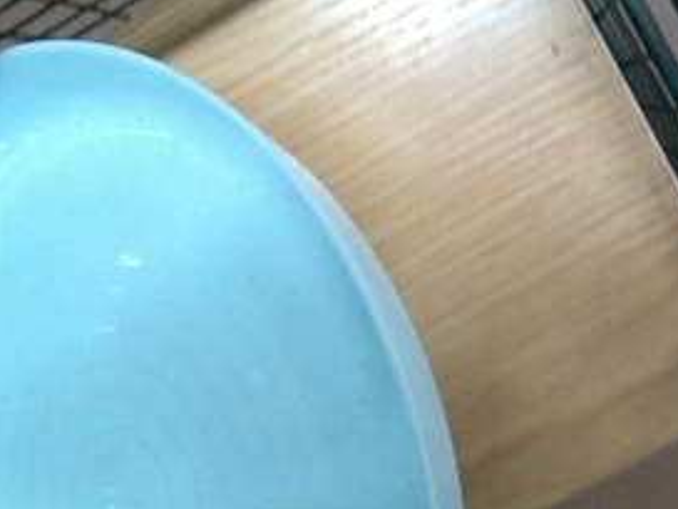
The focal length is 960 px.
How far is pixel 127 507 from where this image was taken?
0.205 metres

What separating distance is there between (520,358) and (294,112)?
0.260ft

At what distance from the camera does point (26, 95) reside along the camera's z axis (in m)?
0.192

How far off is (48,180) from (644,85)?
0.134m

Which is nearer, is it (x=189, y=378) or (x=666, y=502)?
(x=189, y=378)

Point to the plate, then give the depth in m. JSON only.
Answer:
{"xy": [90, 410], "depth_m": 0.208}

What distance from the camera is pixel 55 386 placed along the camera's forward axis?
8.34 inches

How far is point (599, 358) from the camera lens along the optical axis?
22.5cm

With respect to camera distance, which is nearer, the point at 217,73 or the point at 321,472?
the point at 321,472

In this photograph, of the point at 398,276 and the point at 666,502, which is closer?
the point at 398,276

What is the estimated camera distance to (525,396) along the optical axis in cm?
23.0

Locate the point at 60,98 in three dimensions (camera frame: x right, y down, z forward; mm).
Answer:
(-51, -29, 191)

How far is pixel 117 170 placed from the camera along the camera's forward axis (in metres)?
0.193

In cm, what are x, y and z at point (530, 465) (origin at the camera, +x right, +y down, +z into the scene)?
(4.7, 5.2, 23.2)

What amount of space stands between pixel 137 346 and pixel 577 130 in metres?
0.107

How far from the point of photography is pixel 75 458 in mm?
212

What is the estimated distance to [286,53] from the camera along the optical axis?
0.229m
